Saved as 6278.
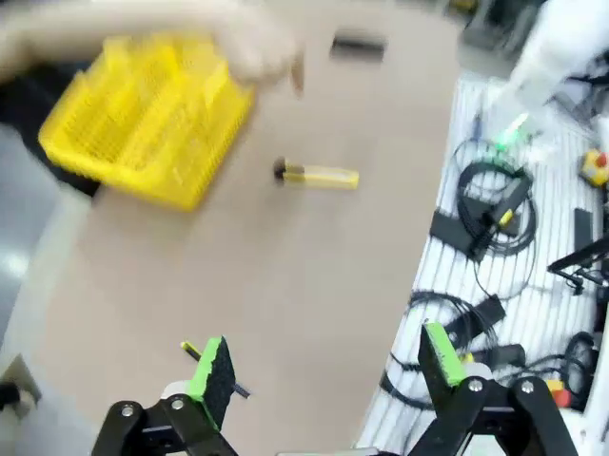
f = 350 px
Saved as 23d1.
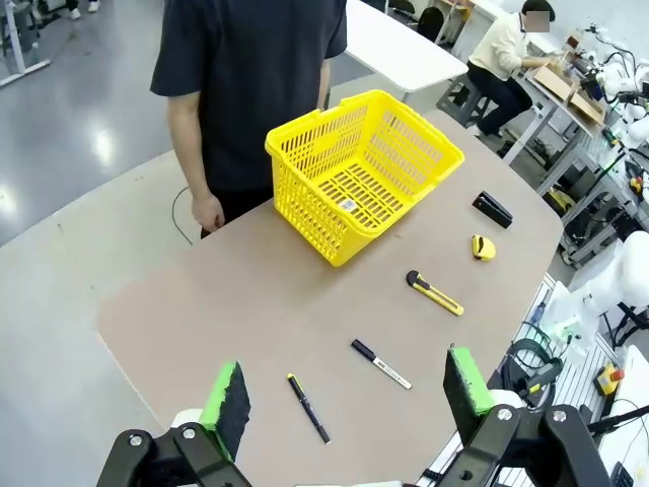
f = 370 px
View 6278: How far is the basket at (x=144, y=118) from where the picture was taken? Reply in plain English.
It's about 61.6 cm away.
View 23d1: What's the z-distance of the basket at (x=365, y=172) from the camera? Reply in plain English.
Approximately 87.7 cm.
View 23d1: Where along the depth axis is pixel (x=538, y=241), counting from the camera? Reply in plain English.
I'd estimate 94.1 cm.
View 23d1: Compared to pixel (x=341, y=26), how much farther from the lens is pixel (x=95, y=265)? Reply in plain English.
I'd say 68.4 cm.
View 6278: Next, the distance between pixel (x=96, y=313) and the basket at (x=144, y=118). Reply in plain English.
Straight line: 38.8 cm.
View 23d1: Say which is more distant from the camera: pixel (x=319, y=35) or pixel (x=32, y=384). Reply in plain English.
It's pixel (x=32, y=384).
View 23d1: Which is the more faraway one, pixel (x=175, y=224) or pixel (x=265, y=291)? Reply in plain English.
Farther: pixel (x=175, y=224)
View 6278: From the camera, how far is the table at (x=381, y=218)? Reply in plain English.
The table at (x=381, y=218) sits about 55.1 cm away.
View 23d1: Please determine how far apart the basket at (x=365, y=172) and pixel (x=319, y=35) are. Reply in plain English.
About 34.6 cm.
